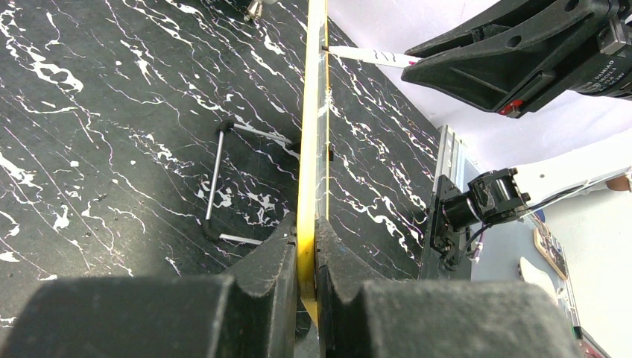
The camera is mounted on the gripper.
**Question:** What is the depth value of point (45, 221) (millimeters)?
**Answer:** 261 millimeters

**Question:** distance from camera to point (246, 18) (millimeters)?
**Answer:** 530 millimeters

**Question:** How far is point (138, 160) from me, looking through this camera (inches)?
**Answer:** 12.9 inches

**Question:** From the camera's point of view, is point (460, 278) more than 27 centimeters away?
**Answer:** Yes

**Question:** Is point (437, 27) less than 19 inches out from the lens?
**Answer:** No

